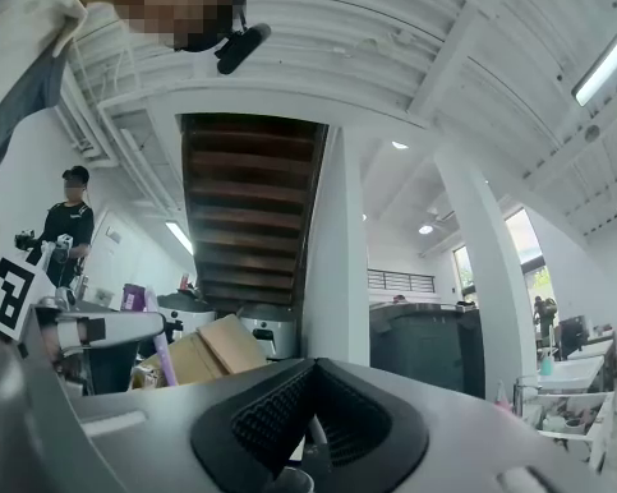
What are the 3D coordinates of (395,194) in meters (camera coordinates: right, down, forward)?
(1.738, -1.077, 3.672)

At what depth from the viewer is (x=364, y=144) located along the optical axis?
299.5cm

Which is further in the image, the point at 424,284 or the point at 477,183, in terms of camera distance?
the point at 424,284

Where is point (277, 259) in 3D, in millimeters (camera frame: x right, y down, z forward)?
(-369, 158, 2300)

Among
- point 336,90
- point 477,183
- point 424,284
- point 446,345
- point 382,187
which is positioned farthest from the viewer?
point 424,284

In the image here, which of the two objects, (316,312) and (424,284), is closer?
(316,312)

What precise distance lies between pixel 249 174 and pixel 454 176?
1738 millimetres

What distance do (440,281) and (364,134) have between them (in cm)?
474.4

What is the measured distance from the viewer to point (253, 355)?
63.5 centimetres

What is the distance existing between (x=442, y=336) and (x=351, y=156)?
3.995ft

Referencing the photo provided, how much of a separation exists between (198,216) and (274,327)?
1373 millimetres

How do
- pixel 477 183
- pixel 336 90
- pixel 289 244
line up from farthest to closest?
pixel 289 244 → pixel 336 90 → pixel 477 183

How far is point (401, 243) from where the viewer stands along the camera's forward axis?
5012 millimetres

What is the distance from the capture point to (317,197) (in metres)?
1.965

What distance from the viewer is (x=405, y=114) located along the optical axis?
1264 millimetres

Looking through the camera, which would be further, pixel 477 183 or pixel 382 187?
pixel 382 187

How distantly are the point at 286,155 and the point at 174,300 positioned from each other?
60.75 inches

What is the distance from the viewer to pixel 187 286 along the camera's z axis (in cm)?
154.7

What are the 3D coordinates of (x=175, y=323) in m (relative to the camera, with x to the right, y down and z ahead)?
(-0.938, 0.515, 1.141)

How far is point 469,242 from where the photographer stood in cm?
102.4

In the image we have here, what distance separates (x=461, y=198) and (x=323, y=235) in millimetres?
1088

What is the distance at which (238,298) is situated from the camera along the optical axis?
2.383 m

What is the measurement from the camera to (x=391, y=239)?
16.494 feet
